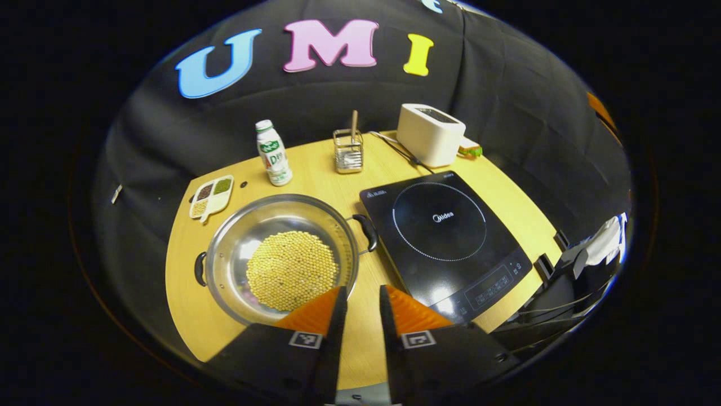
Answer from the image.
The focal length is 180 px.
I'd like the distance from the camera to pixel (279, 94). Answer in m.
0.469

Please tell me the depth of pixel (330, 180) as seen from the camera. Answer in m.
0.485

How far away does the pot handle at (369, 232) sit from the point where this was shot in m?
0.285

